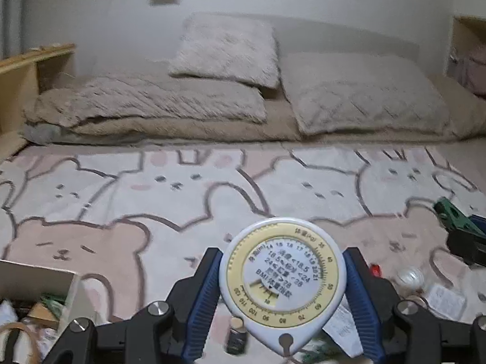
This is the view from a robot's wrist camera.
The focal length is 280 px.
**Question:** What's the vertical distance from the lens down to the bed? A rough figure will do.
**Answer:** The camera is at 32cm.

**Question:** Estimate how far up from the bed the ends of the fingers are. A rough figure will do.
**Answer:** The drop is 23cm.

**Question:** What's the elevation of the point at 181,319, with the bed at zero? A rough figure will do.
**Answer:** Its height is 25cm.

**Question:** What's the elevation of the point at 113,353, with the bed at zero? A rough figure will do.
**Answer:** Its height is 24cm.

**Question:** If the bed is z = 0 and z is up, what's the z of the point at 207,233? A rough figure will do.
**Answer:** Its height is 0cm.

